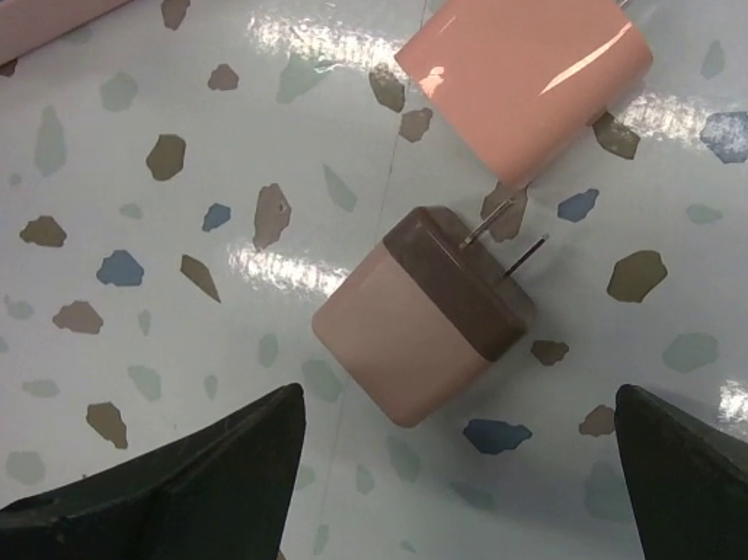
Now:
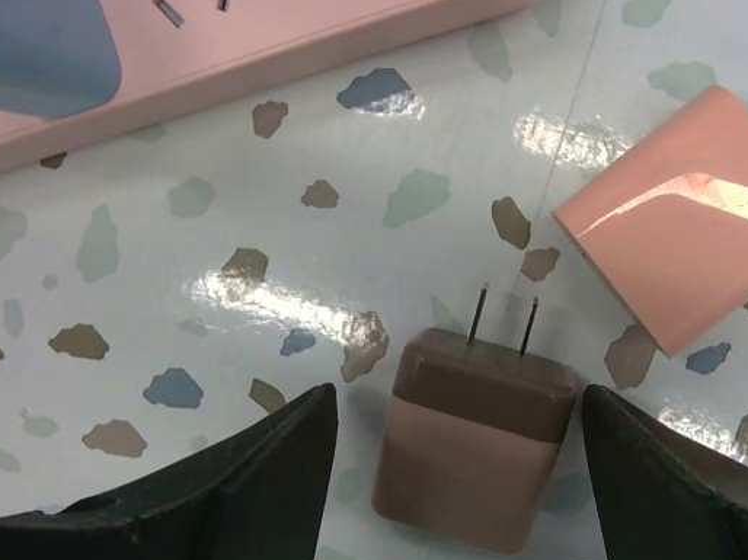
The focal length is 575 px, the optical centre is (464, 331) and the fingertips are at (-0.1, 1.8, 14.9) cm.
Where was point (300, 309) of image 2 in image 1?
[215, 187]
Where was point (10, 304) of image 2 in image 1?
out of view
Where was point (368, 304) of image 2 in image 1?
[271, 177]
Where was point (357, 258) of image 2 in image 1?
[258, 134]
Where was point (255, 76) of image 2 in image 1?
out of view
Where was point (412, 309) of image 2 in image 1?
[308, 177]
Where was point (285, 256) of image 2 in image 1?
[199, 139]
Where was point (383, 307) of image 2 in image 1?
[283, 178]
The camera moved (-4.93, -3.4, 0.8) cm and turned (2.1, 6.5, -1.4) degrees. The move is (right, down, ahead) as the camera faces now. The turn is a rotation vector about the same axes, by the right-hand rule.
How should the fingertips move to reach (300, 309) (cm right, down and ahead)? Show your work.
Match in image 1: (215, 187)
Lens distortion: small
Without the rotation = (215, 187) rotated by (-2.1, -6.5, 1.4) degrees = (139, 194)
Disparity in x = 139 - 300 = -161 px
Pixels from centre = 139 - 464 = -325 px
Depth = (focal length * move right - pixels from centre * move ahead) / disparity = (575 * (-4.93) - (-325) * 0.8) / (-161) = (-2834.75 - (-260)) / (-161) = -2574.75 / (-161) = 16.0 cm
Right of the camera = (x - centre x) * depth / focal length = (300 - 464) * 16.0 / 575 = -4.6 cm
Down from the camera = (y - centre y) * depth / focal length = (309 - 331) * 16.0 / 575 = -0.6 cm
From the fingertips = (right, down, depth) - fingertips = (-4.6, -0.6, 16.0) - (-0.1, 1.8, 14.9) = (-4.5, -2.4, 1.1) cm
Would closing now pinch that exact spot? no
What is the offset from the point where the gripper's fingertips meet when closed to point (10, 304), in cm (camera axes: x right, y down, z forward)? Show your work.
Match in image 1: out of view, so can't triangulate
Depth: about 17.0 cm
Right of the camera: about -13.6 cm
Down from the camera: about -0.8 cm
From the fingertips = (right, down, depth) - fingertips = (-13.6, -0.8, 17.0) - (-0.1, 1.8, 14.9) = (-13.5, -2.6, 2.1) cm
Would closing now pinch that exact spot? no
